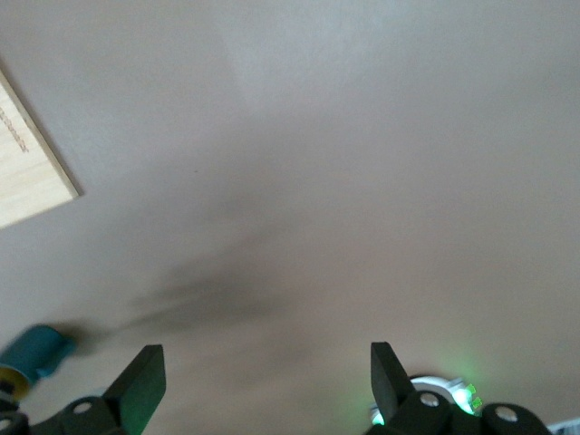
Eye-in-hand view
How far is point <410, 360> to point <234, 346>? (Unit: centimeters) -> ~33.4 centimeters
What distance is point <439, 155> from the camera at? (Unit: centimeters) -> ~51.5 centimeters
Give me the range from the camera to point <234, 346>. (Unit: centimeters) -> ~64.9 centimeters
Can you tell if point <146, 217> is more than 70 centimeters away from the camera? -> No
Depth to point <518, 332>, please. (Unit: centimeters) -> ~63.9 centimeters
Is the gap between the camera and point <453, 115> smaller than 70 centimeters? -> Yes
